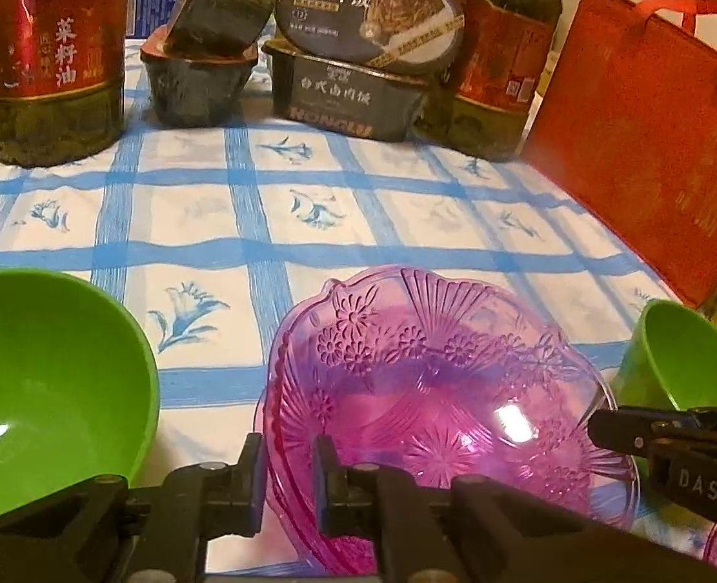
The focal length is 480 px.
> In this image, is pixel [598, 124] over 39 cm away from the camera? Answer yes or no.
yes
